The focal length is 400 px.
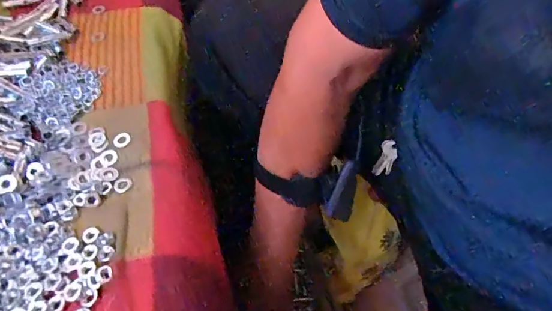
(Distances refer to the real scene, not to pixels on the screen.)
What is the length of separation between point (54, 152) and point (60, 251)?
0.351 feet

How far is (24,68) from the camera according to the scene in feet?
1.398

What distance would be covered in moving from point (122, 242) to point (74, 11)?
1.119 ft

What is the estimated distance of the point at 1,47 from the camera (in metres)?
0.440

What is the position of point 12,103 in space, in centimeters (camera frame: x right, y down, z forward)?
(-26.5, -5.2, 40.1)

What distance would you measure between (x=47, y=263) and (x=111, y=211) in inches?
2.40

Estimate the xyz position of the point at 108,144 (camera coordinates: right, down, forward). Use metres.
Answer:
(-0.162, -0.010, 0.386)

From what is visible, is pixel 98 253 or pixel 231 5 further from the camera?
pixel 231 5

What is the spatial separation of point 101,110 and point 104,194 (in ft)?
0.340

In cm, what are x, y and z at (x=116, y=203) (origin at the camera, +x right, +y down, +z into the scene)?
(-14.1, 4.2, 35.0)

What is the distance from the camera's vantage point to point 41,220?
331 millimetres

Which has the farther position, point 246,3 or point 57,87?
point 246,3

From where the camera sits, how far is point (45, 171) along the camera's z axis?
0.366 meters

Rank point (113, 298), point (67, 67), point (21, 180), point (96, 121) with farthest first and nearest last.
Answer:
point (67, 67), point (96, 121), point (21, 180), point (113, 298)

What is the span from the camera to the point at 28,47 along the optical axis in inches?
17.81

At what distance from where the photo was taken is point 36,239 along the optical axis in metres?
0.320

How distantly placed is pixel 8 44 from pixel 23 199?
211 mm

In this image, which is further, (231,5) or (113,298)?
(231,5)

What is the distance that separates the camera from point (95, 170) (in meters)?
0.369

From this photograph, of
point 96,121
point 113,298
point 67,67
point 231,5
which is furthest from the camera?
point 231,5

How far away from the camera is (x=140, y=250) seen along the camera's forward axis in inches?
12.33

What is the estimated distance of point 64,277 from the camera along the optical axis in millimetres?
306
